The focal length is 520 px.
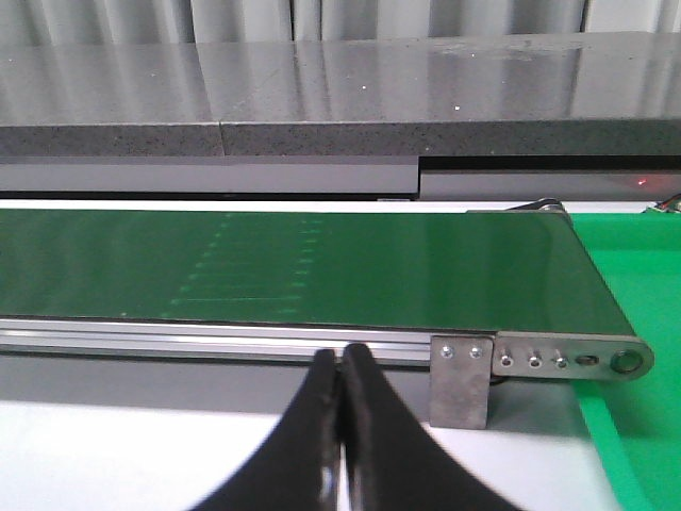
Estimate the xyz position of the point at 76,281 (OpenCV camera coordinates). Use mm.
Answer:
(-181, 25, 354)

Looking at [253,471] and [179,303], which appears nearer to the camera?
[253,471]

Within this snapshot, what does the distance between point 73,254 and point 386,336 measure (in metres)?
0.24

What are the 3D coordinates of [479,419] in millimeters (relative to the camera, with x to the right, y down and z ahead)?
(79, 103, 309)

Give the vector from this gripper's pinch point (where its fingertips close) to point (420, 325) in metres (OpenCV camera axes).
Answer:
(0.042, 0.014, 0.176)

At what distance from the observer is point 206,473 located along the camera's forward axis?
0.30m

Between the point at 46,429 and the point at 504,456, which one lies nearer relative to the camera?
the point at 504,456

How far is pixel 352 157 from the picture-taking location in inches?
22.68

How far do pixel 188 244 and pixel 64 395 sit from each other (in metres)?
0.13

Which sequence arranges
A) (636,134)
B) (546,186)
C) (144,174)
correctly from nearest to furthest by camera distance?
(636,134)
(546,186)
(144,174)

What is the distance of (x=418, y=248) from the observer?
366 millimetres

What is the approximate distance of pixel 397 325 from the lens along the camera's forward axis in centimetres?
29.5

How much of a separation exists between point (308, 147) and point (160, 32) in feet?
2.21

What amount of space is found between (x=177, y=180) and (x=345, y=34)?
514mm

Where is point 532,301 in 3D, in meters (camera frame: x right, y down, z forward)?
(0.110, 0.033, 0.305)

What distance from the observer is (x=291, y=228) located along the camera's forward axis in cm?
40.4

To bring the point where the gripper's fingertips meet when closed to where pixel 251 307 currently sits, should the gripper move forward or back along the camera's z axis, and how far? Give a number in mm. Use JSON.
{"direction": "forward", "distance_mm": 200}

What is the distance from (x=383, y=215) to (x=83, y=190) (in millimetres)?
435

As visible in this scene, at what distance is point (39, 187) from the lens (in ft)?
2.18

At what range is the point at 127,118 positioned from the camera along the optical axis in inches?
23.80

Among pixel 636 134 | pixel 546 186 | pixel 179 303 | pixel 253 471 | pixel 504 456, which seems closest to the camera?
pixel 253 471

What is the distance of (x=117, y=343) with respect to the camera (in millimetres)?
320

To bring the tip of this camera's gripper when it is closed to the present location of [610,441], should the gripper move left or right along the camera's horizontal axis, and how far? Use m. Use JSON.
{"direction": "right", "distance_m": 0.134}

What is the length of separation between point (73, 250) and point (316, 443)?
1.220 ft

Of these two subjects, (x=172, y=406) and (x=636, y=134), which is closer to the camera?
(x=172, y=406)

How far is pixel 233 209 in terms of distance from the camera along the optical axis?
1.987ft

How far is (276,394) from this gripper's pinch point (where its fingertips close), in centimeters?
24.9
